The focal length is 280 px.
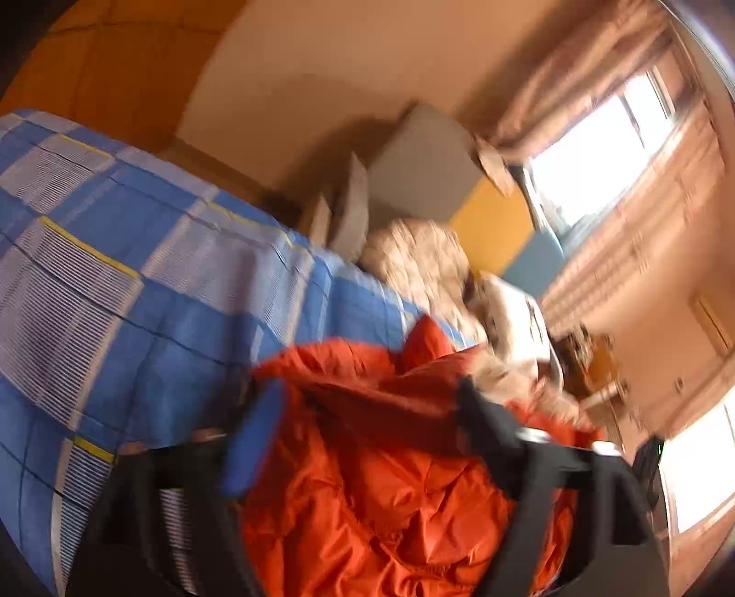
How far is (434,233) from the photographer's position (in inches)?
34.02

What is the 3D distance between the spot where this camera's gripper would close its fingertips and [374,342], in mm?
226

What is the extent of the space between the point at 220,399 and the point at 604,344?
9.166ft

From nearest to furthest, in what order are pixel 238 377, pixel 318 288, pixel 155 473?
pixel 155 473
pixel 238 377
pixel 318 288

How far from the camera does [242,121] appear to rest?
96.5 cm

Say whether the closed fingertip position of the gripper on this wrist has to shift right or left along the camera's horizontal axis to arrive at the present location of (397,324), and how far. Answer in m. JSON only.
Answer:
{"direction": "right", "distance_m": 0.044}

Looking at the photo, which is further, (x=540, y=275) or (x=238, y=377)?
(x=540, y=275)

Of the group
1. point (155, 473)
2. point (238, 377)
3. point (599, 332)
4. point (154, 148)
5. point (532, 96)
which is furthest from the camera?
point (599, 332)

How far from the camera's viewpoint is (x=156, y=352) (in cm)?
17.7

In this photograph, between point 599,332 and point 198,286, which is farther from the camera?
point 599,332

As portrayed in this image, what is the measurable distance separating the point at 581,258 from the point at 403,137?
1.21 meters

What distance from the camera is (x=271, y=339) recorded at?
9.87 inches

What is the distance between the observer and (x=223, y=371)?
0.677ft

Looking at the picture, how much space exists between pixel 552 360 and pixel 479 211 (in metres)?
0.81

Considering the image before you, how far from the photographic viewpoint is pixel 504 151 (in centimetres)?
90.3

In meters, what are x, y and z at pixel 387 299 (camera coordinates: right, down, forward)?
(0.030, -0.014, 0.435)

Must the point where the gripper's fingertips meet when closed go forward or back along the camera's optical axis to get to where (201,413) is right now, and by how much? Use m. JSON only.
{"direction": "forward", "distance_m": 0.045}

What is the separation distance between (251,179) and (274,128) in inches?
10.99

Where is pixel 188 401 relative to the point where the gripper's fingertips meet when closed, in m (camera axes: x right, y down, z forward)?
(-0.135, 0.035, 0.044)

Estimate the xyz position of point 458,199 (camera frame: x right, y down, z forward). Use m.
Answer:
(0.342, -0.411, 0.975)

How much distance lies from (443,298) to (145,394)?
86.7 cm

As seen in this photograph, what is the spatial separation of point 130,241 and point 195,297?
0.331 ft

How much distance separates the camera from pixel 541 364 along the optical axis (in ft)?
3.99

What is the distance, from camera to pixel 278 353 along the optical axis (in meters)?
0.24

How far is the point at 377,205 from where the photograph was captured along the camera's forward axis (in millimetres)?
935

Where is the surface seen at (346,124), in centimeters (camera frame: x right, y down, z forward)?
(-9.0, -77.9, 101.3)

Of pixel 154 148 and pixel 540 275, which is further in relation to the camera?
pixel 540 275
